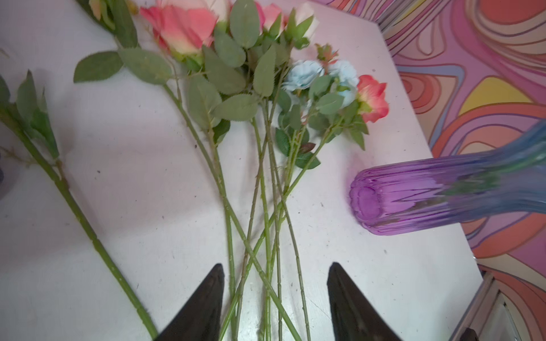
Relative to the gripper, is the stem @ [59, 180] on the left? yep
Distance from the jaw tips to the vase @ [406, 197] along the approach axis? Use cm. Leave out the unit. 14.6
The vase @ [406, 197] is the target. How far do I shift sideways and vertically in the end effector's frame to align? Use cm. right by 17.7 / down by 5.8
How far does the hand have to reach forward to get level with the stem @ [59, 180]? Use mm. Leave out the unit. 80
